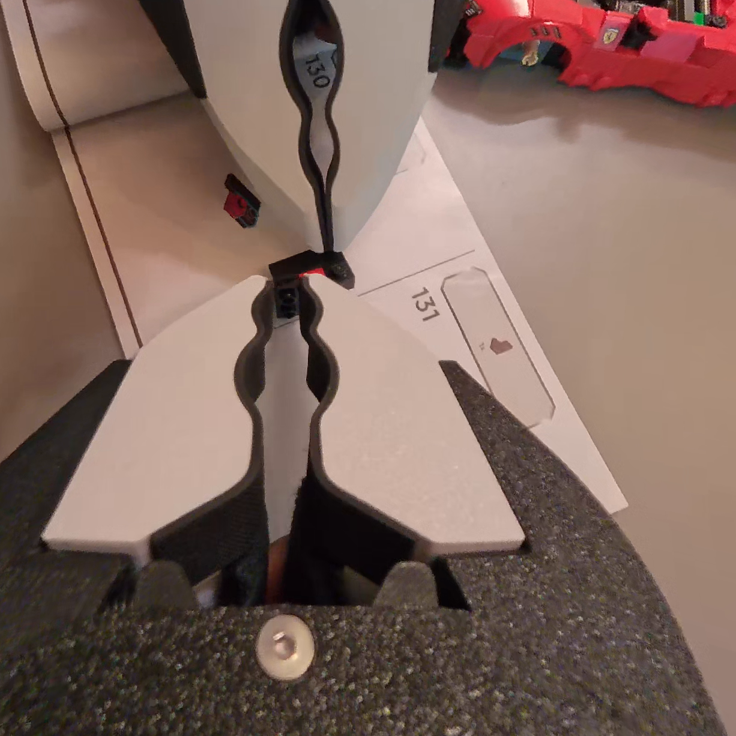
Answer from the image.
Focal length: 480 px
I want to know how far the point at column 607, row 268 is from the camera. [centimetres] 17.9 cm.
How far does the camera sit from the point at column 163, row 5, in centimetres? Somewhere near 10.0 cm.
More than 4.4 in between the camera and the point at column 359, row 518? nope
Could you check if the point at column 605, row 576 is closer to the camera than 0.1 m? yep
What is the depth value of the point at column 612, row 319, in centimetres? It's roughly 17.7 cm from the lens.
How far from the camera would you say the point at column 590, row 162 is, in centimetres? Roughly 18.3 cm.
